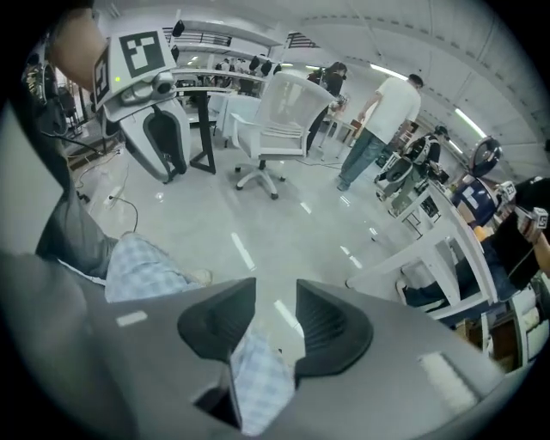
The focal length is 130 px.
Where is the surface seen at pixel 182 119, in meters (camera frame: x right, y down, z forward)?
(-0.142, -0.142, 0.138)

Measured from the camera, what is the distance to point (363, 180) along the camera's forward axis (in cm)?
217.5

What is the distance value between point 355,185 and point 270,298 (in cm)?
205.4

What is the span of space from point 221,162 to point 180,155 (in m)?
1.378

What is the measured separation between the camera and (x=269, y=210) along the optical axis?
1.056m

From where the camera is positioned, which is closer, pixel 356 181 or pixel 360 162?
pixel 360 162

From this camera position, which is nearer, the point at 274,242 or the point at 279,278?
the point at 279,278

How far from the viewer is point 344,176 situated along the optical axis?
1.642 metres

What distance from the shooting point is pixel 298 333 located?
0.550 metres

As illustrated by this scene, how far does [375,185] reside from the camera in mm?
2242

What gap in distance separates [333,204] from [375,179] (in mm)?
1952

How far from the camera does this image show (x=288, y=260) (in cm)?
82.0

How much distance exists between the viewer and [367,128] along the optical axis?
3.950 ft

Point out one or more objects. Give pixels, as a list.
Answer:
- checked cloth [257, 378]

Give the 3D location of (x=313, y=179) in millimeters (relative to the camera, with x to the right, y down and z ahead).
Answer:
(445, -462, 1599)

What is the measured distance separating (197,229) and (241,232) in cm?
30.2

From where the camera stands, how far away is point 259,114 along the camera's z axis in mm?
625

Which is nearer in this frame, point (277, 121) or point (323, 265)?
point (277, 121)
